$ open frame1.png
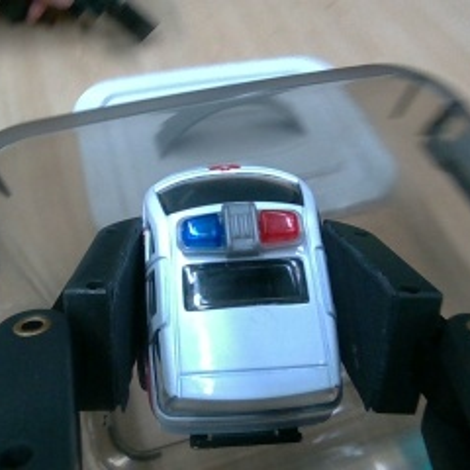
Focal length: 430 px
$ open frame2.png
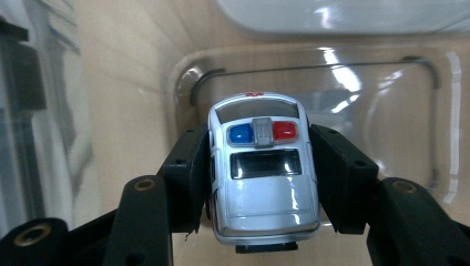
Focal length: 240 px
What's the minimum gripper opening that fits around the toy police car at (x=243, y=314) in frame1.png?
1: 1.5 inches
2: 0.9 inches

1

